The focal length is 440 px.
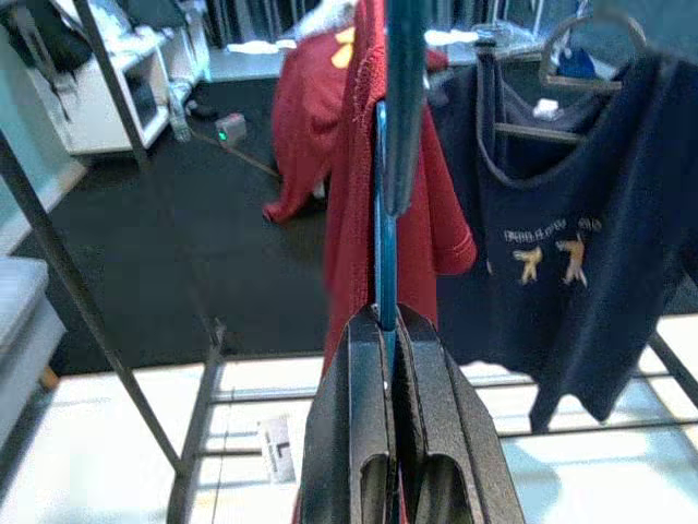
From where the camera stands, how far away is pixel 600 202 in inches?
17.44

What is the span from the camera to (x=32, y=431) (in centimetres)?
97.3

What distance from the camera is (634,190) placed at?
1.353 feet

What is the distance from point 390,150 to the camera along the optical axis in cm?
6.4

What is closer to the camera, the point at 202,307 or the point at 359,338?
the point at 359,338

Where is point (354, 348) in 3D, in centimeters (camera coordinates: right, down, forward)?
(0.1, 1.8, 8.3)

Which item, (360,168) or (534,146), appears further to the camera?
(534,146)

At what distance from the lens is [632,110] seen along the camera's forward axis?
14.91 inches

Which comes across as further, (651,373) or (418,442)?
(651,373)

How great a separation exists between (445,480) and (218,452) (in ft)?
3.16

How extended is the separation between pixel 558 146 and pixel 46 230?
553 mm

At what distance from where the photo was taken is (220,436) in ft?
3.09

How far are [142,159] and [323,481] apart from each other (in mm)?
748

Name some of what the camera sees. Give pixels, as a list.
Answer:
- blue hanger [384,239]

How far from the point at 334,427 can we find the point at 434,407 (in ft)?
0.06

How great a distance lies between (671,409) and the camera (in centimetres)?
96.5

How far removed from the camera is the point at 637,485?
849mm

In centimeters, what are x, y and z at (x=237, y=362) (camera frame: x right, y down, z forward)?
(-28.1, 26.7, 108.1)
